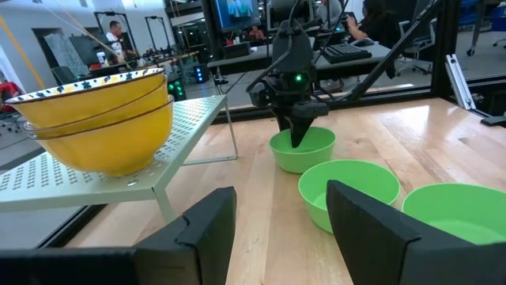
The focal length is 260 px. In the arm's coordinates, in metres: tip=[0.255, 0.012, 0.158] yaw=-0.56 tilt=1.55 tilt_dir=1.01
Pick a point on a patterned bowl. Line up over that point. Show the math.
Patterned bowl: at (64, 104)
Going straight down, the gripper lands: below the picture
Gap right in the picture ~ -0.135 m
Gap up in the picture ~ 0.076 m
Picture right, in the arm's axes = (cos(yaw), sin(yaw)) = (cos(-0.56), sin(-0.56)) = (0.847, -0.531)
Picture up, in the arm's axes = (-sin(yaw), cos(yaw)) = (0.531, 0.847)
Move = gap right * picture right + gap up * picture up = -0.135 * (0.847, -0.531) + 0.076 * (0.531, 0.847) = (-0.074, 0.136) m
Target = tip + move = (0.255, 0.012) + (-0.074, 0.136) = (0.181, 0.148) m
Distance to move = sqrt((-0.074)**2 + 0.136**2) = 0.155 m
Lined up to begin with (within 0.02 m)? 0.155 >= 0.02, so no
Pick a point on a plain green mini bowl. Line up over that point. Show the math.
Plain green mini bowl: at (461, 208)
Going straight down, the gripper lands: below the picture
Gap right in the picture ~ 0.198 m
Gap up in the picture ~ 0.141 m
Picture right, in the arm's axes = (cos(yaw), sin(yaw)) = (cos(-0.56), sin(-0.56)) = (0.847, -0.531)
Picture up, in the arm's axes = (-sin(yaw), cos(yaw)) = (0.531, 0.847)
Move = gap right * picture right + gap up * picture up = 0.198 * (0.847, -0.531) + 0.141 * (0.531, 0.847) = (0.243, 0.014) m
Target = tip + move = (0.255, 0.012) + (0.243, 0.014) = (0.498, 0.026) m
Distance to move = sqrt(0.243**2 + 0.014**2) = 0.243 m
Lined up to begin with (within 0.02 m)? 0.243 >= 0.02, so no
